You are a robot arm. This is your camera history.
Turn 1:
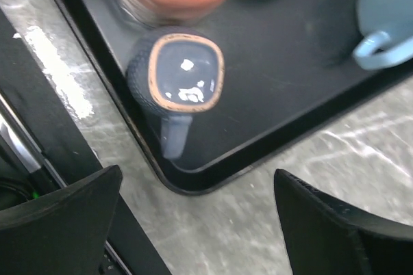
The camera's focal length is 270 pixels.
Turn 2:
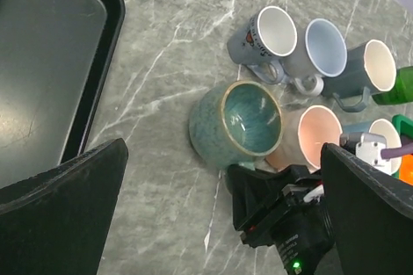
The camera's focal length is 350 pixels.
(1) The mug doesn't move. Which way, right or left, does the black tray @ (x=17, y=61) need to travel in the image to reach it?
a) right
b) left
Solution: a)
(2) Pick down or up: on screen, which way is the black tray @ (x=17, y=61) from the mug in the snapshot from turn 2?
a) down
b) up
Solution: b)
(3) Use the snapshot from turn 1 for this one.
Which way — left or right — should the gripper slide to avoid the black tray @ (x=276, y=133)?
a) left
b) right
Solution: a)
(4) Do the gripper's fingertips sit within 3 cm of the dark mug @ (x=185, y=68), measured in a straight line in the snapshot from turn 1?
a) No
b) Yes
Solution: a)
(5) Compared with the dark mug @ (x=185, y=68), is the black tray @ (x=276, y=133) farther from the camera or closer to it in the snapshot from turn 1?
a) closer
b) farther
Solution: b)
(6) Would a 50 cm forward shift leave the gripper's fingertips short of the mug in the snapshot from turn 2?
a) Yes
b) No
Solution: b)
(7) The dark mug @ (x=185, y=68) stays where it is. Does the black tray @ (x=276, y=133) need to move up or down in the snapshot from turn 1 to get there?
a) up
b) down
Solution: a)
